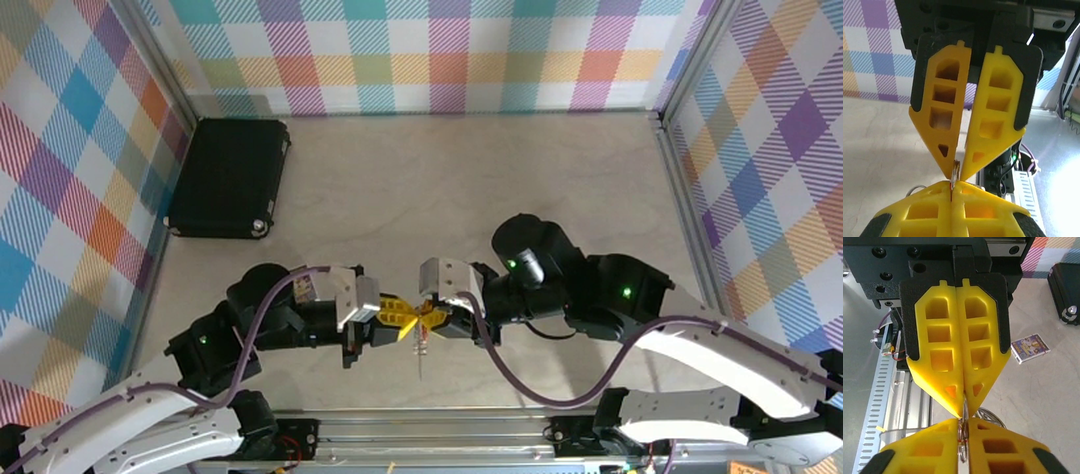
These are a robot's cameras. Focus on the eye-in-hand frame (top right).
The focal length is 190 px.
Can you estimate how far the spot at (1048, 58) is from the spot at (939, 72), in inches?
3 inches.
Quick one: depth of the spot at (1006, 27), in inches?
4 inches.
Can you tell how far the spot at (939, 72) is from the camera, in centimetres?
9 centimetres.
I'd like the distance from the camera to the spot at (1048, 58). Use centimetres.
12 centimetres.
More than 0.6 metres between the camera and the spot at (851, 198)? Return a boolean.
False
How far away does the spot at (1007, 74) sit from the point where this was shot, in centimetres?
9 centimetres.
